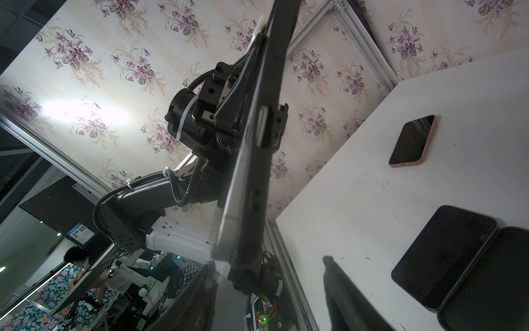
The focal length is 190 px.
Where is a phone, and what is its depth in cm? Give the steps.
Pixel: (416, 137)
Opposite edges: (399, 135), (428, 147)
Apparent size = √((428 − 399)² + (147 − 135)²) = 31 px
Actual size ≈ 8.1 cm
Depth = focal length × actual size / apparent size = 190 × 8.1 / 31 = 49.6 cm
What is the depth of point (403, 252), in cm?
31.6
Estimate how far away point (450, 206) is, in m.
0.301
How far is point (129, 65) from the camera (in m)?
0.613
